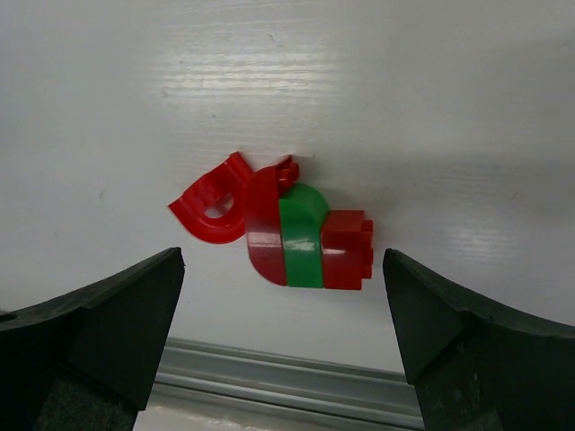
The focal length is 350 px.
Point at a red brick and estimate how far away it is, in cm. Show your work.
Location: (346, 250)
Opposite edges: (346, 210), (346, 289)
Apparent size = 289 − 210 = 79 px
Real size ≈ 4.0 cm
Distance = focal length × real size / apparent size = 350 × 4.0 / 79 = 17.7 cm
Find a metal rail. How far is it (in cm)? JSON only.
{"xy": [269, 377], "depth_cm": 25.3}
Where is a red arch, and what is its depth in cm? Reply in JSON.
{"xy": [212, 205], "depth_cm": 19.5}
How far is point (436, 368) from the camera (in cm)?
9.3
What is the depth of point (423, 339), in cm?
10.3
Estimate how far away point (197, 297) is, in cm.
23.9
